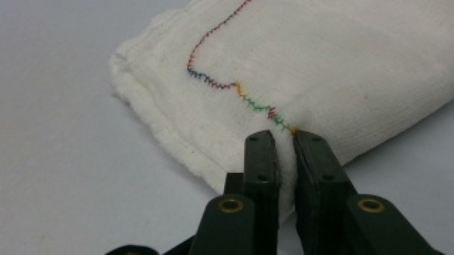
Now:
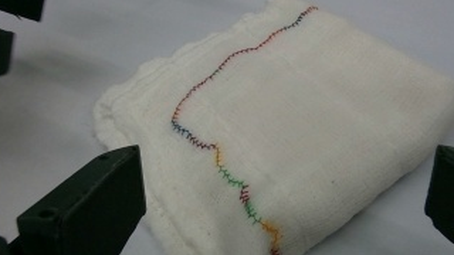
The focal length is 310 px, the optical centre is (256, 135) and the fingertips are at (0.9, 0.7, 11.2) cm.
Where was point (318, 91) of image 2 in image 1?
[351, 25]
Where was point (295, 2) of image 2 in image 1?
out of view
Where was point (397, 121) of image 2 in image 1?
[444, 41]
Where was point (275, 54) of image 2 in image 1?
out of view
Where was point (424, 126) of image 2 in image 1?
out of view
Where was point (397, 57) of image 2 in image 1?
out of view
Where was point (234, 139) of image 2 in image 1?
[256, 74]
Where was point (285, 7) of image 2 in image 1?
out of view
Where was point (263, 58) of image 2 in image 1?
out of view
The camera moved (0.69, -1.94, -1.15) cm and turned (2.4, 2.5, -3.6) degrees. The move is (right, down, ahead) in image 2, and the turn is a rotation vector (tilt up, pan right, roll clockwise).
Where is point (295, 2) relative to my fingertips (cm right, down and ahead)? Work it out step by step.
Same point in image 1: out of view, so can't triangulate
Depth by eye: about 18.4 cm
Right of the camera = (x - centre x) * depth / focal length = (295 - 256) * 18.4 / 310 = 2.3 cm
Down from the camera = (y - centre y) * depth / focal length = (2 - 135) * 18.4 / 310 = -7.9 cm
From the fingertips = (right, down, depth) - fingertips = (2.3, -7.9, 18.4) - (0.9, 0.7, 11.2) = (1.4, -8.6, 7.2) cm
Between the fingers? no
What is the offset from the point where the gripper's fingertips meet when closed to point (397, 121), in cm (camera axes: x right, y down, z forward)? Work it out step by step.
Same point in image 1: (444, 41)
Lens distortion: small
Without the rotation = (444, 41) rotated by (-2.4, -2.5, 3.6) degrees = (429, 68)
Parallax in y = 68 - 121 = -53 px
Pixels from centre = 68 - 135 = -67 px
Depth = (focal length * move down - pixels from centre * move ahead) / parallax = (310 * (-1.94) - (-67) * (-1.15)) / (-53) = (-601.4 - 77.05) / (-53) = -678.45 / (-53) = 12.8 cm
Right of the camera = (x - centre x) * depth / focal length = (397 - 256) * 12.8 / 310 = 5.8 cm
Down from the camera = (y - centre y) * depth / focal length = (121 - 135) * 12.8 / 310 = -0.6 cm
From the fingertips = (right, down, depth) - fingertips = (5.8, -0.6, 12.8) - (0.9, 0.7, 11.2) = (4.9, -1.3, 1.6) cm
Between the fingers? no
